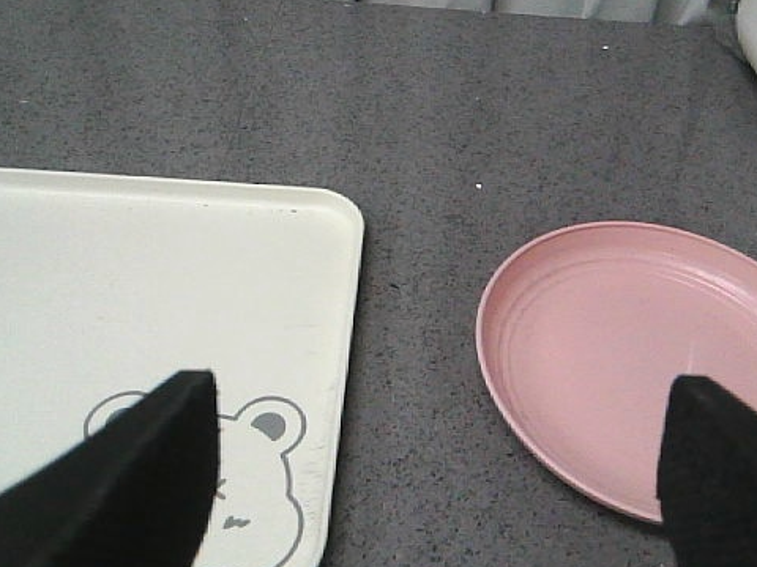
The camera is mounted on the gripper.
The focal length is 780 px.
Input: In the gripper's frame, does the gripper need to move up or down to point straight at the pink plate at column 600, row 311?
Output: down
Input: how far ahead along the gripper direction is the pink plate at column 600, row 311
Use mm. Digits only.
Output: 304
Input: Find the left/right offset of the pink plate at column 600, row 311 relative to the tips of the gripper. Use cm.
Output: right: 9.2
